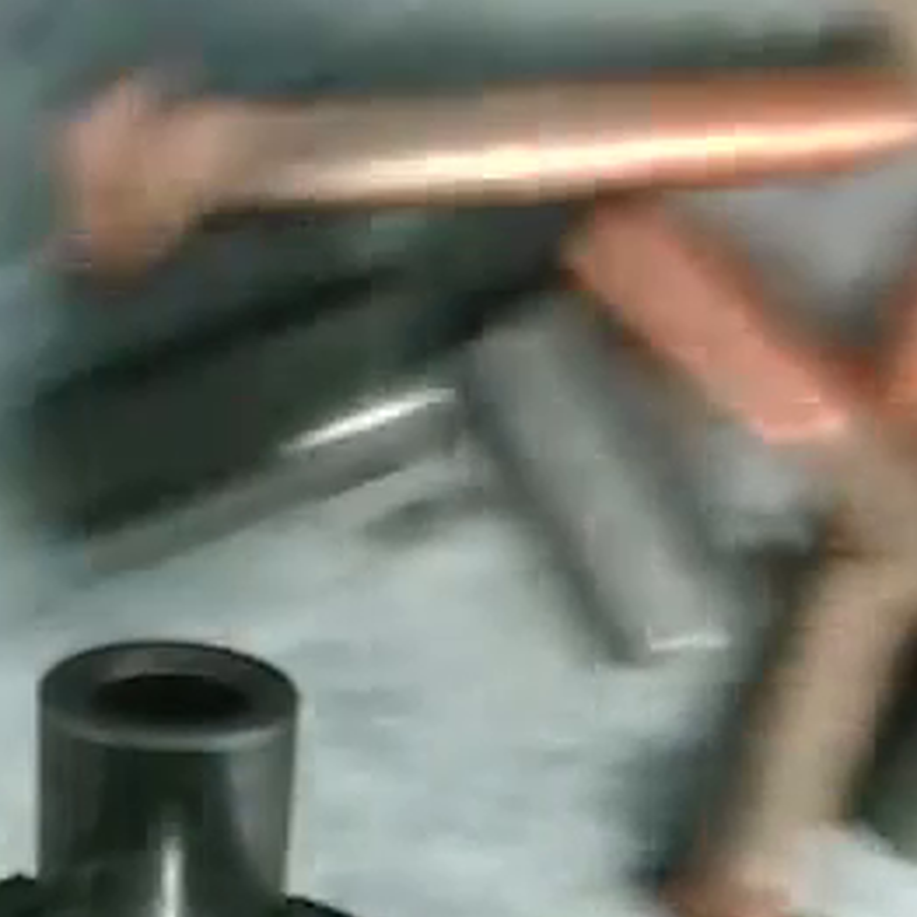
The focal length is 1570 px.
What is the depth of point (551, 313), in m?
0.134
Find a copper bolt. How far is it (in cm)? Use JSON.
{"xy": [159, 162], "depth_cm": 12.9}
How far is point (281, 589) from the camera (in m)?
0.153
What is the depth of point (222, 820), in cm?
10.3
